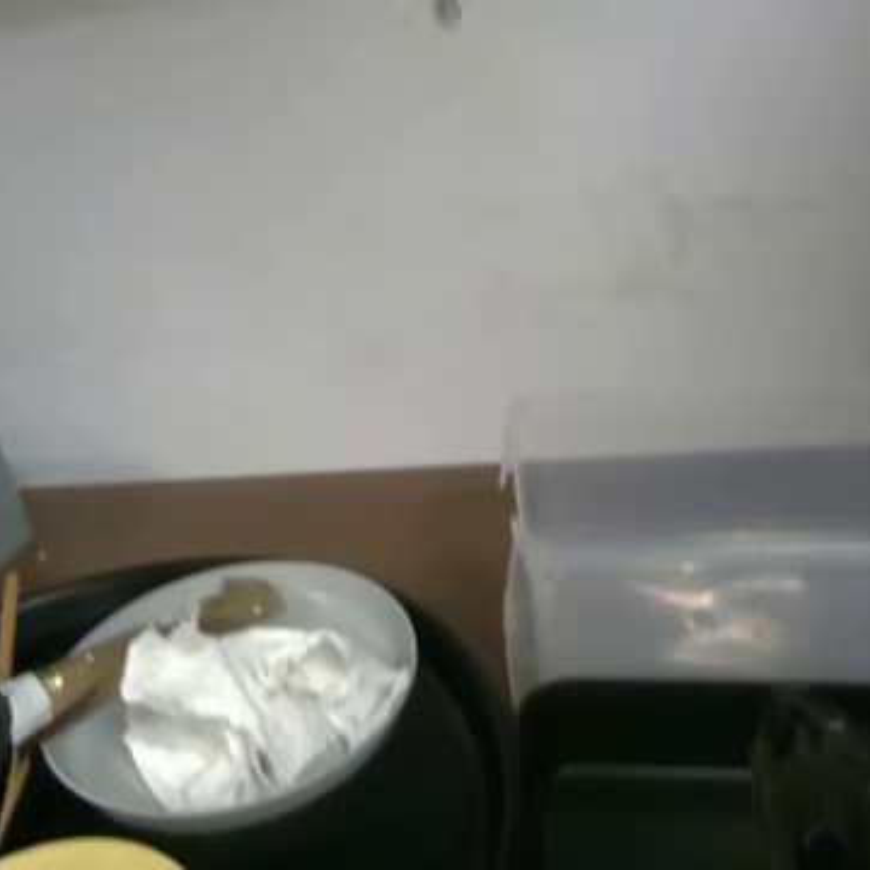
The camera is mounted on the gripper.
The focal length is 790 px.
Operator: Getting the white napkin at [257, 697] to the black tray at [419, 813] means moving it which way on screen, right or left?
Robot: Right
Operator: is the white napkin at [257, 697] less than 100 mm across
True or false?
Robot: True
